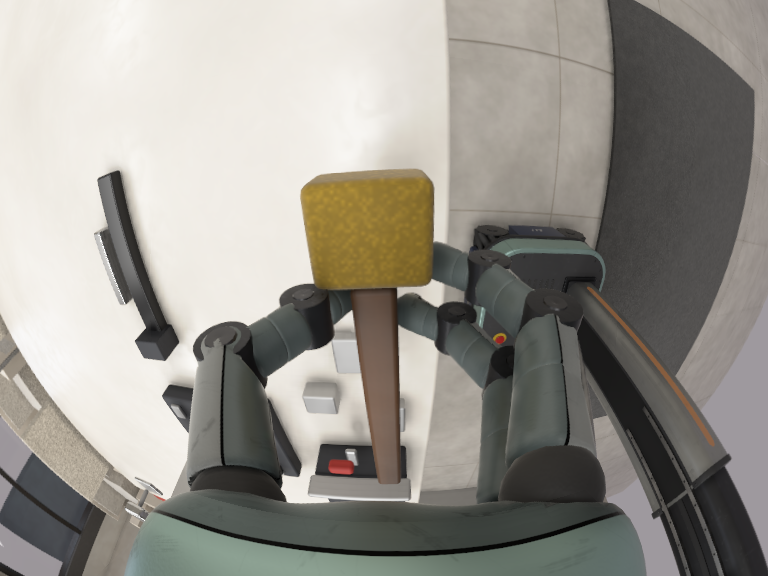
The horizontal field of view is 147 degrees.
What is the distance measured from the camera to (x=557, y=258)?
80.1 cm

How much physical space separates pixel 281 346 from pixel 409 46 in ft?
0.742

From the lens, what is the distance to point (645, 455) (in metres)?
0.403

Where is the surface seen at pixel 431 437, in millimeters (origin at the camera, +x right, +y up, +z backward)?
(292, -920, -1665)

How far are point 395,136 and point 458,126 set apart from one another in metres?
0.791

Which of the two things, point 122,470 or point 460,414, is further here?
point 460,414

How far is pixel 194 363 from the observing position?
345 mm

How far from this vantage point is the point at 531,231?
916 mm

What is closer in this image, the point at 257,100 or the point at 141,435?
the point at 257,100

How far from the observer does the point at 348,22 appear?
0.165m

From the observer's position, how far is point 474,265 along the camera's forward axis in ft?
0.325

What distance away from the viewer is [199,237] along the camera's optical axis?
0.256 m

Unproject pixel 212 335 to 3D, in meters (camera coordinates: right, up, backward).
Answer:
(-0.053, -0.015, -0.081)

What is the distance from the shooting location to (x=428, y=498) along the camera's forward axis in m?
2.057

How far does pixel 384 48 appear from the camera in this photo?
176 millimetres

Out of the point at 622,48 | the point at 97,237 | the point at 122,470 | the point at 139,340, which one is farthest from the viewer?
the point at 122,470

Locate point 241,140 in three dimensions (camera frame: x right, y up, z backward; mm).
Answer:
(-121, 125, -212)

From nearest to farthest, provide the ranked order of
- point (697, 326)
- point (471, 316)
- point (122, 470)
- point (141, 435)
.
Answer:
point (471, 316), point (141, 435), point (122, 470), point (697, 326)

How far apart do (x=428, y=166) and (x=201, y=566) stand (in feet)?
0.817

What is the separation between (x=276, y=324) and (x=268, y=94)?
0.675 ft

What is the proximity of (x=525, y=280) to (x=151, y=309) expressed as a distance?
0.906 metres

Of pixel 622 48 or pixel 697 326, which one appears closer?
pixel 622 48

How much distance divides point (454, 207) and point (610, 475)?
3834 mm
